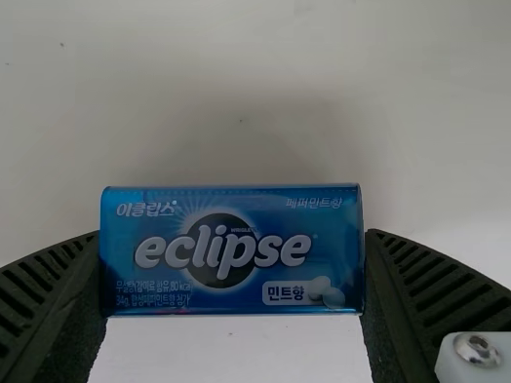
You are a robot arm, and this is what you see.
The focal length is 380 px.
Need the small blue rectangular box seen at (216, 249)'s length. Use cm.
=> 7.3 centimetres.
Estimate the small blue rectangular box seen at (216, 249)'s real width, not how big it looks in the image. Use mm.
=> 35 millimetres.
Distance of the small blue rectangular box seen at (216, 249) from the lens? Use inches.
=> 4.1 inches.
